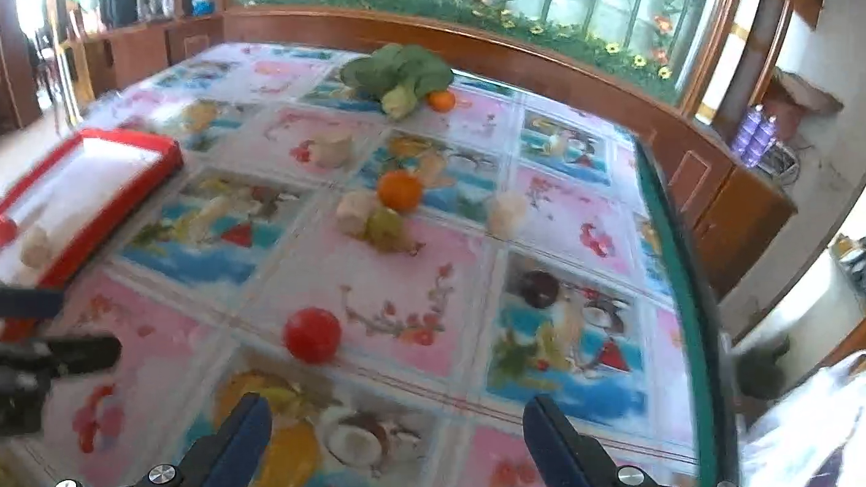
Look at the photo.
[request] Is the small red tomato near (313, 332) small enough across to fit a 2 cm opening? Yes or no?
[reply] no
